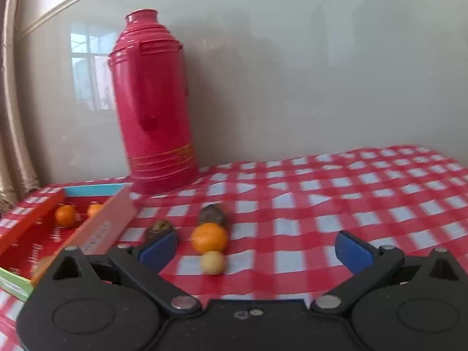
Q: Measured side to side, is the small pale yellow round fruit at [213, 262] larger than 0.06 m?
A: nope
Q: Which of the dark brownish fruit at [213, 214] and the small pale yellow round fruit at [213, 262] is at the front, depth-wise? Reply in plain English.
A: Closer: the small pale yellow round fruit
